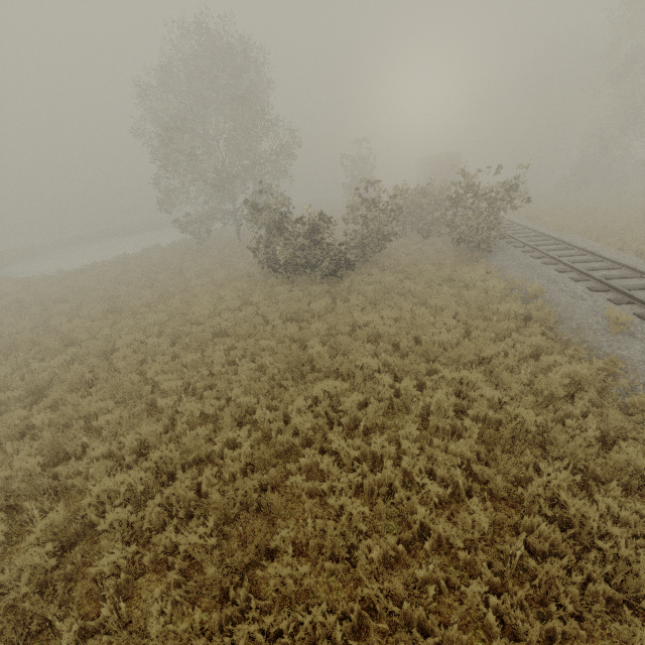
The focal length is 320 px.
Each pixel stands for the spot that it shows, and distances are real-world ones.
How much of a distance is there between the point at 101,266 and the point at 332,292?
20908mm

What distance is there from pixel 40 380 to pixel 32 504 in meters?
4.87

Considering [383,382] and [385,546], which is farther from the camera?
[383,382]

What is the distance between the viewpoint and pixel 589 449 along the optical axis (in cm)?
507

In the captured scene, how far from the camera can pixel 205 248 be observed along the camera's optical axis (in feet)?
86.0

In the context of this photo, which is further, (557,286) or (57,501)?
(557,286)

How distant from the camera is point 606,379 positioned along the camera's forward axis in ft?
21.5

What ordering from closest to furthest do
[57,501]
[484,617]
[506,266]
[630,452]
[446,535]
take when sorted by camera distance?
[484,617] → [446,535] → [630,452] → [57,501] → [506,266]

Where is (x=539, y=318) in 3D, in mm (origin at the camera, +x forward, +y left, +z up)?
(9195, -6192, 101)

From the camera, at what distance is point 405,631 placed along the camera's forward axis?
3.46 metres

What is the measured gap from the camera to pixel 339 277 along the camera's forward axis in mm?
14555

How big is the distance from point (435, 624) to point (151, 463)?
16.6 feet

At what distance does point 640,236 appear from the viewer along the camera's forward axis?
15.9 metres

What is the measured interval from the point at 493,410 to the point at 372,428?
95.6 inches

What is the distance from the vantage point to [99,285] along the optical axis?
60.4ft

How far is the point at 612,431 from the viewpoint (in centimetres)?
550

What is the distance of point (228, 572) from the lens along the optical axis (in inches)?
176

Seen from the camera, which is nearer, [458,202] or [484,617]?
[484,617]

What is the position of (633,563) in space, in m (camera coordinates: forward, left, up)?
(3.56, -3.44, -2.67)

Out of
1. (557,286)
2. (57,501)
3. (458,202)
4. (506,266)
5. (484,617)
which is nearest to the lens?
(484,617)

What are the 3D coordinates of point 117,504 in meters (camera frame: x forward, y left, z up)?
(5.27, 3.35, -2.97)

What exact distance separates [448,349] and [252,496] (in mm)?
6229
